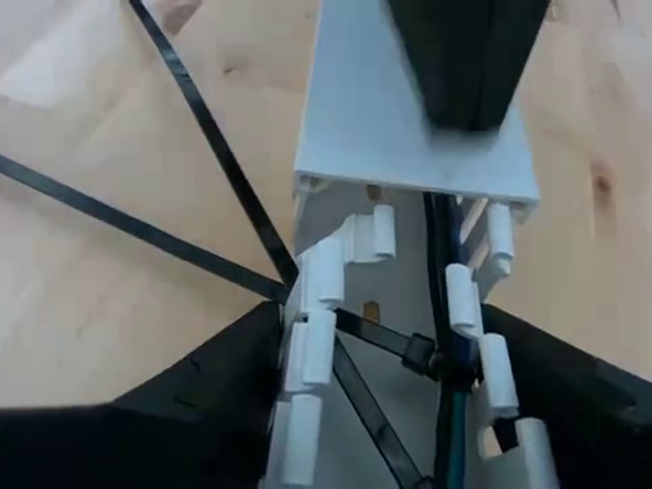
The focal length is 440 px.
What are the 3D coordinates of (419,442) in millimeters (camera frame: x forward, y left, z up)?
(107, -23, -49)

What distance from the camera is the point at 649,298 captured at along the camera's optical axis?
0.466 ft

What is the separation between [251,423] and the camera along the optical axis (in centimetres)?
7.9

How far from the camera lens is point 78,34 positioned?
180 millimetres

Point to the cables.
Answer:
(446, 258)

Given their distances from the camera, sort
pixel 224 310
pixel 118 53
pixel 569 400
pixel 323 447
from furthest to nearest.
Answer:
pixel 118 53
pixel 224 310
pixel 323 447
pixel 569 400

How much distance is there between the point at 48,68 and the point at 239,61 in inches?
2.81

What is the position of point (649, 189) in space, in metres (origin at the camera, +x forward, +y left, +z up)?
(0.169, -0.129, 0.022)

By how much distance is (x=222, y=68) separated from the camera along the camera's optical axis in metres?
0.179

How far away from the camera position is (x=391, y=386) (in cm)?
11.3

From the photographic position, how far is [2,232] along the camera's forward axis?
0.130m

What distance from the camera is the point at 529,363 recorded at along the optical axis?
0.252 ft

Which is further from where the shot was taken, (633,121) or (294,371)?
(633,121)

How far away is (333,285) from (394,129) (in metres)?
0.032

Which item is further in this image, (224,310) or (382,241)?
(224,310)

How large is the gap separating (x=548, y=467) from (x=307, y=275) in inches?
2.07

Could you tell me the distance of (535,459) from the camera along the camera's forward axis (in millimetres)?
72
